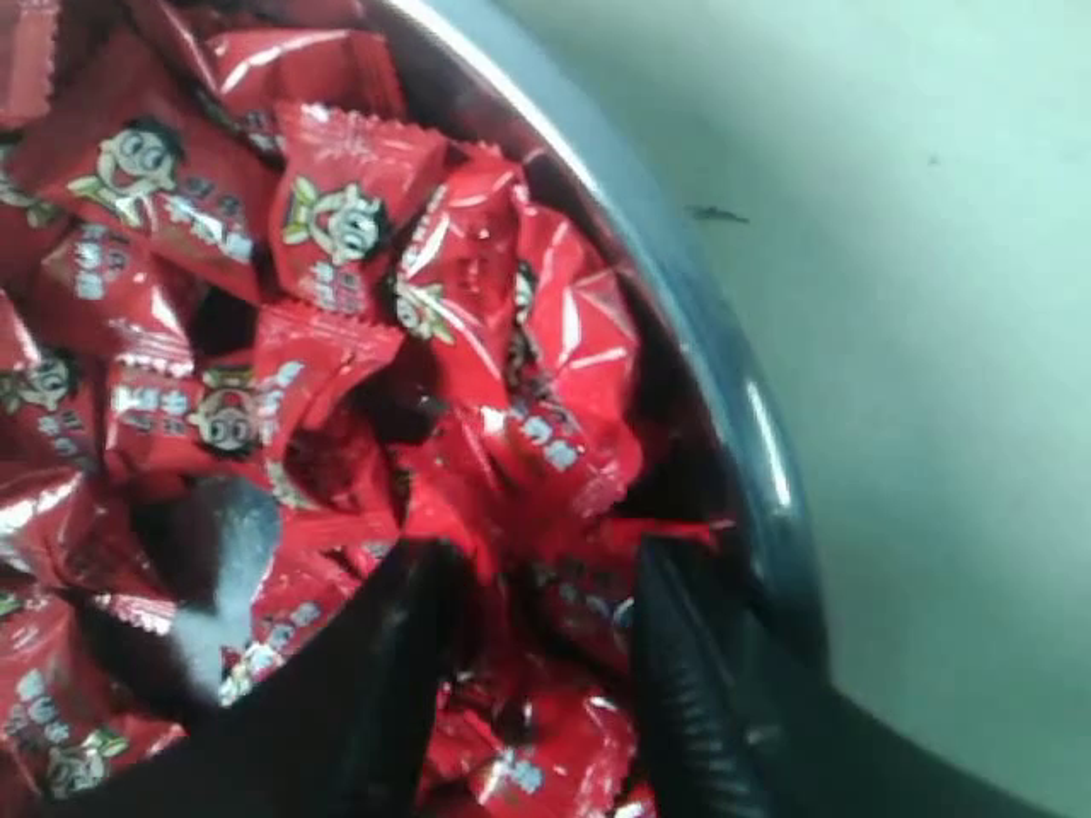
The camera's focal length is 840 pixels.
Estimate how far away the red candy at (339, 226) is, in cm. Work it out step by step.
True size ≈ 3.2 cm
Edges: (322, 307), (364, 116)
Size in pixels = √((364 - 322)² + (307 - 116)²) = 196 px
Distance from the camera = focal length · true size / size in pixels = 840 · 3.2 / 196 = 13.7 cm
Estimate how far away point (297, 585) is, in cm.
14.0
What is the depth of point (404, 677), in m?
0.09
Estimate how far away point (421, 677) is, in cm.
10.1
